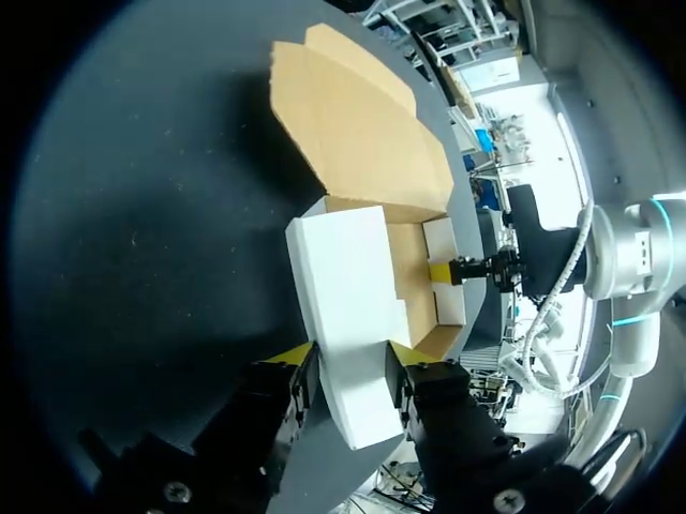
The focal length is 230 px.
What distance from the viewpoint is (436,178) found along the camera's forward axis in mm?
232

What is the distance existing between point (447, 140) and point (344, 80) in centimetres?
46.1

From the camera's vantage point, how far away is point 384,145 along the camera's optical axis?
0.495 feet

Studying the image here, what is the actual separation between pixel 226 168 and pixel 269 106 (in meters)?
0.063

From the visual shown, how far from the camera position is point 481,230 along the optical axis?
3.152 feet

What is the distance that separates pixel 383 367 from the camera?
112 millimetres

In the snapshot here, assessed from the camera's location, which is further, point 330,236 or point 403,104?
point 403,104

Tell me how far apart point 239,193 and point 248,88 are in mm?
86

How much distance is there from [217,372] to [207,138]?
0.127 meters

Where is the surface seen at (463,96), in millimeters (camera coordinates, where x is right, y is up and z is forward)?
(618, 940, 883)

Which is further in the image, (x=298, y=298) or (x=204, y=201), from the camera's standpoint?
(x=298, y=298)

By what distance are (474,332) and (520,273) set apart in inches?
42.63

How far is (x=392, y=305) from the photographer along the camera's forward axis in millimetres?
114

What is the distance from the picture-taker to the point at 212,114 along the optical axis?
93 millimetres

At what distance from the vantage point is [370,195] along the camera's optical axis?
13.1 centimetres

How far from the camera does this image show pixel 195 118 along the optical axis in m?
0.086

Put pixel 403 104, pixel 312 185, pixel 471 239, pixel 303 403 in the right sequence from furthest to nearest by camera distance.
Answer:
pixel 471 239
pixel 403 104
pixel 312 185
pixel 303 403

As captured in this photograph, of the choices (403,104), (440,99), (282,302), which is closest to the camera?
(282,302)

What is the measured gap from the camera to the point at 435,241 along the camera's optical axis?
26.7 centimetres

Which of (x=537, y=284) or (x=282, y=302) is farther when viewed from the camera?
(x=537, y=284)

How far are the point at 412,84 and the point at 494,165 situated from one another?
3931 millimetres

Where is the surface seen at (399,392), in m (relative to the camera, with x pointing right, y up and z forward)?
(0.020, -0.054, 0.083)

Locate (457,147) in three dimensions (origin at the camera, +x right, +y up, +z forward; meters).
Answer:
(0.305, 0.345, 0.544)
